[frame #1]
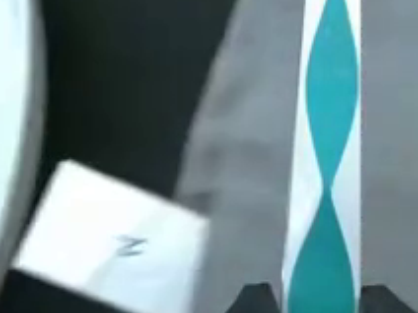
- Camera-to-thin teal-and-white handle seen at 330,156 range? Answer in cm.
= 11.6
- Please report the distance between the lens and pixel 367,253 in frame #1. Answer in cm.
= 15.2
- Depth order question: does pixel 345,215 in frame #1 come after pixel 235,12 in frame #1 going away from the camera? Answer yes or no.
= no
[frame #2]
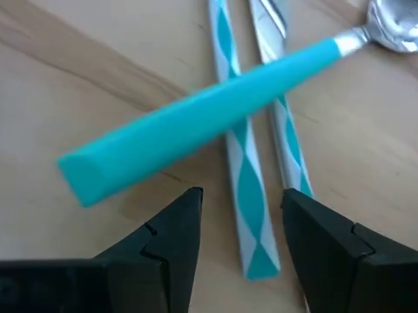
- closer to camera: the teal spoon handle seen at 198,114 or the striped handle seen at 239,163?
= teal spoon handle
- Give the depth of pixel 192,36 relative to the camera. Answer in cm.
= 12.1
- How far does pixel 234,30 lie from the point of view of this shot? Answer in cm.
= 12.2
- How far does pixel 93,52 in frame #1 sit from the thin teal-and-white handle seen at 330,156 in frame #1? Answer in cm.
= 9.4
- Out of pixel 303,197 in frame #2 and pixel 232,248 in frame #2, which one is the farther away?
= pixel 232,248 in frame #2
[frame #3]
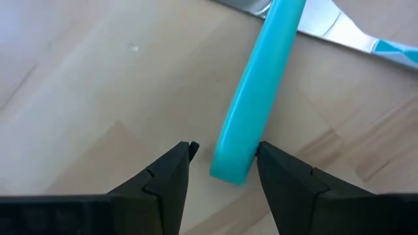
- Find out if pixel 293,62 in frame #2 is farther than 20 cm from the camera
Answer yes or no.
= no
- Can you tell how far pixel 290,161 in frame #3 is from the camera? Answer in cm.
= 8.0
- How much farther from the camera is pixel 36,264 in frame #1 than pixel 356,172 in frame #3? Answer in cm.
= 3.2
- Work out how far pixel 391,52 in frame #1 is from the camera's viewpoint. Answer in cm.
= 16.0
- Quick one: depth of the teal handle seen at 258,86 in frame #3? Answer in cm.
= 9.8
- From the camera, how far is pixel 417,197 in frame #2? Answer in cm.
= 12.9
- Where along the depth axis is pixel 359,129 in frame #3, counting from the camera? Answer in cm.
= 10.6
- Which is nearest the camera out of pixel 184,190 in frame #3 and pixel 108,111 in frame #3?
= pixel 184,190 in frame #3
